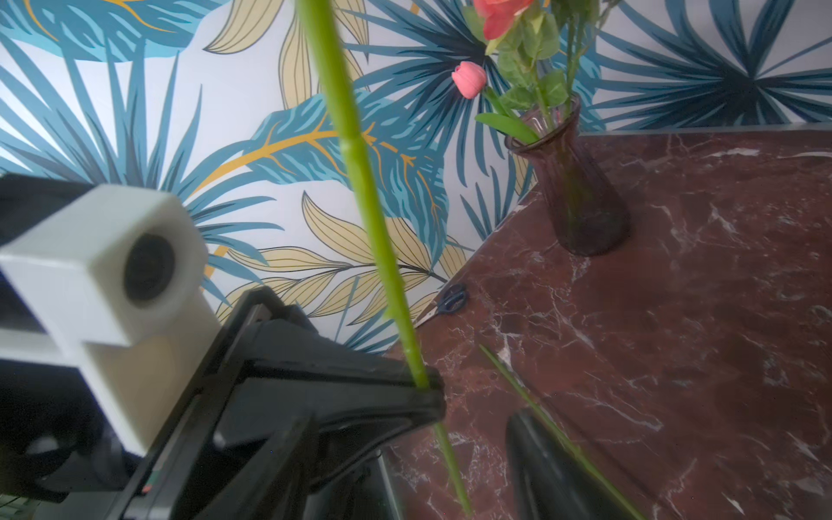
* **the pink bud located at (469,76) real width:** 4 centimetres
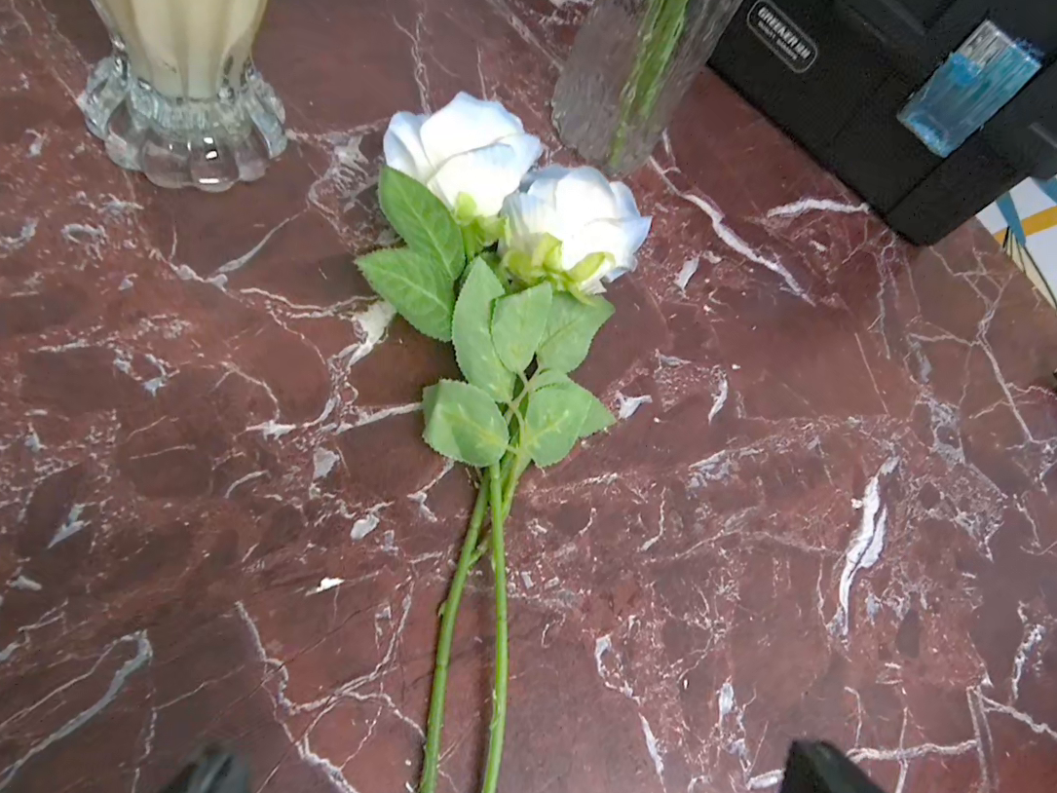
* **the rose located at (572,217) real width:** 7 centimetres
